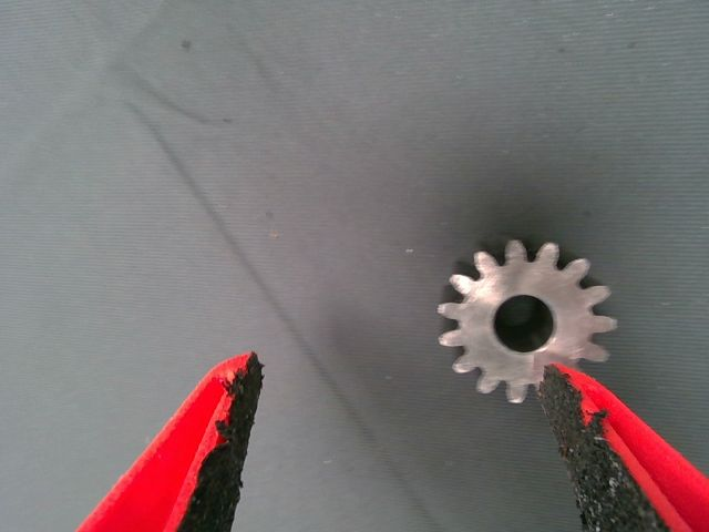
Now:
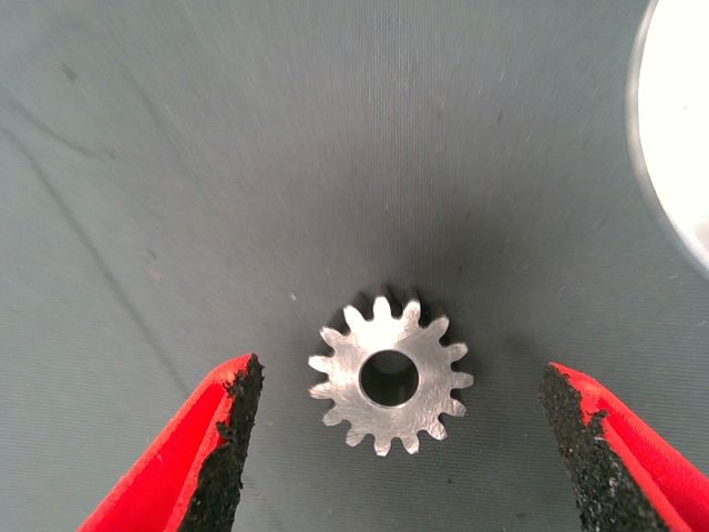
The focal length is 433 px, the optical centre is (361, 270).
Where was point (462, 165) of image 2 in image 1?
[588, 101]
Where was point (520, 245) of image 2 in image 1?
[654, 184]
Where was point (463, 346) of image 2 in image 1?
[604, 289]
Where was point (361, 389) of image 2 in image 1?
[495, 335]
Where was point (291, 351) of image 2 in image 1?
[408, 305]
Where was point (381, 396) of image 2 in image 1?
[515, 342]
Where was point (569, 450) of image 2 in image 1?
on the gripper
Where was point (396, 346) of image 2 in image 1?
[530, 290]
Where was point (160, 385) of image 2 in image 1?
[280, 341]
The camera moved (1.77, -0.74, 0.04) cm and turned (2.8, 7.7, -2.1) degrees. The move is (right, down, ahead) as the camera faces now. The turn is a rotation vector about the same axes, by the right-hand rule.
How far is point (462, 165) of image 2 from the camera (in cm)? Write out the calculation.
Same point in image 1: (588, 101)
Lens distortion: small
Corrected for the turn = (588, 101) rotated by (-2.8, -7.7, 2.1) degrees = (520, 141)
Parallax in x = 520 − 462 = 58 px
Pixels from centre = 520 − 361 = 159 px
Depth = (focal length × move right − pixels from centre × move ahead) / parallax = (433 × 1.77 − 159 × 0.04) / 58 = (766.41 − 6.36) / 58 = 760.05 / 58 = 13.1 cm
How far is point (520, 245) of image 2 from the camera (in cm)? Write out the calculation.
Same point in image 1: (654, 184)
Lens distortion: small
Corrected for the turn = (654, 184) rotated by (-2.8, -7.7, 2.1) degrees = (576, 220)
Parallax in x = 576 − 520 = 56 px
Pixels from centre = 576 − 361 = 215 px
Depth = (focal length × move right − pixels from centre × move ahead) / parallax = (433 × 1.77 − 215 × 0.04) / 56 = (766.41 − 8.6) / 56 = 757.81 / 56 = 13.5 cm
